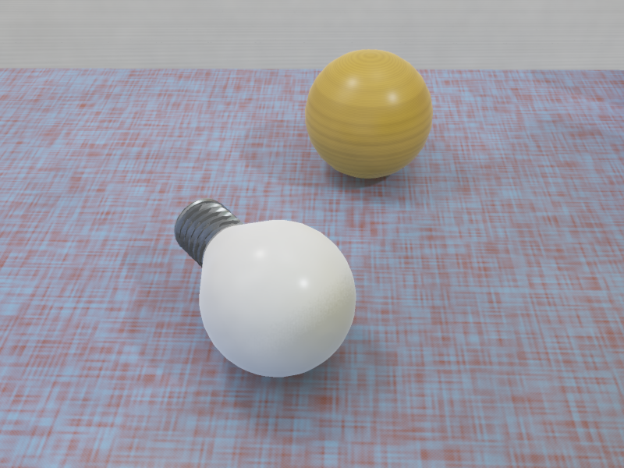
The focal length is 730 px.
Input: Which has the lower depth value, the bulb located at (267,289) or the ball located at (369,113)? Answer in JSON.
Output: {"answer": "bulb"}
Input: The spot at (527,37) or the spot at (420,188), which one's closer? Answer in JSON.
Output: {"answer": "spot at (420,188)"}
Input: Find the distance between the spot at (109,364) and the camera. Report lengths in millimeters. Answer in JSON.
Output: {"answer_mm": 292}
Input: In terms of depth, which comes first from the camera: the spot at (356,328) or the spot at (19,212)? Answer in JSON.
Output: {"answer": "spot at (356,328)"}
Input: Order the spot at (213,235) and the spot at (240,210) by distance to the camera: which is closest? Answer in JSON.
Output: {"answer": "spot at (213,235)"}
Input: What is the distance between the ball located at (369,113) and the spot at (420,188), measured point to point (millimeters)? Answer in JSON.
Output: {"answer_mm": 58}
